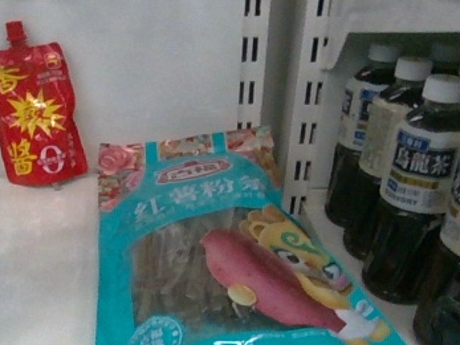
Would the teal snack bag at (231, 320) remain out ahead of the end effector after it moves 0.1 m forward? Return a boolean. True
Looking at this frame, should the TCP go left to align with the teal snack bag at (231, 320)? Return a boolean. False
